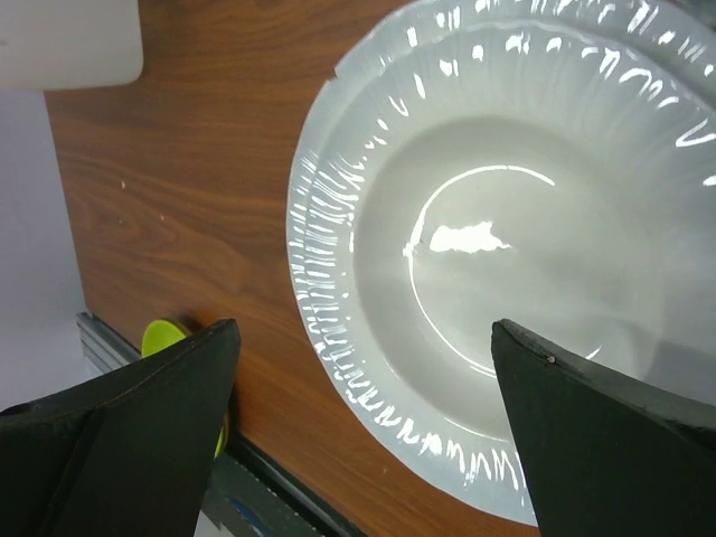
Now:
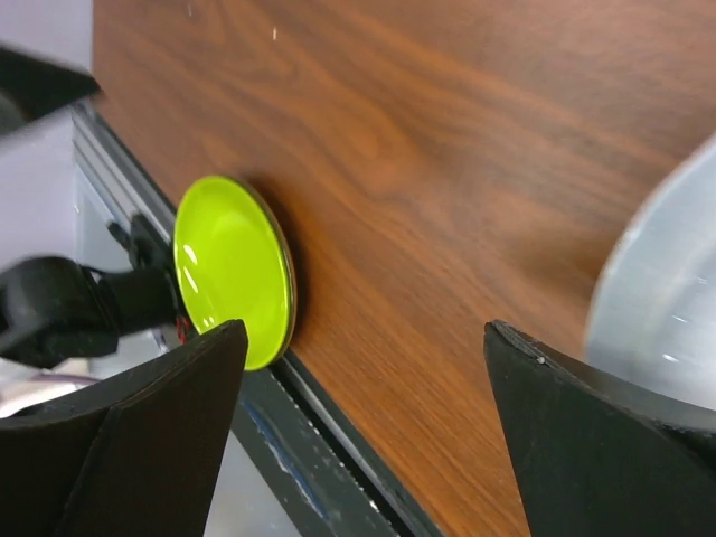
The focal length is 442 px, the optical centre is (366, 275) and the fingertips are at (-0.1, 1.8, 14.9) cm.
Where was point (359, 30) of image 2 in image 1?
[195, 199]
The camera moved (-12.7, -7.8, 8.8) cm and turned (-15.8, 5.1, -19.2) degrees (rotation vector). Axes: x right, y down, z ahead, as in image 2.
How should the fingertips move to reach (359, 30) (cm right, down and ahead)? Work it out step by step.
Match in image 1: (195, 199)
Lens distortion: small
With the camera's turn undone = (195, 199) rotated by (15.8, -5.1, 19.2) degrees = (189, -10)
Disparity in x = 189 - 359 = -170 px
Pixels from centre = 189 - 366 = -177 px
Depth = (focal length * move right - pixels from centre * move ahead) / disparity = (442 * (-12.7) - (-177) * 8.8) / (-170) = (-5613.4 - (-1557.6)) / (-170) = -4055.8 / (-170) = 23.9 cm
Right of the camera = (x - centre x) * depth / focal length = (359 - 366) * 23.9 / 442 = -0.4 cm
Down from the camera = (y - centre y) * depth / focal length = (30 - 275) * 23.9 / 442 = -13.2 cm
Offset = (right, down, depth) - fingertips = (-0.4, -13.2, 23.9) - (-0.1, 1.8, 14.9) = (-0.3, -15.0, 9.0) cm
Would closing now pinch that exact spot? no
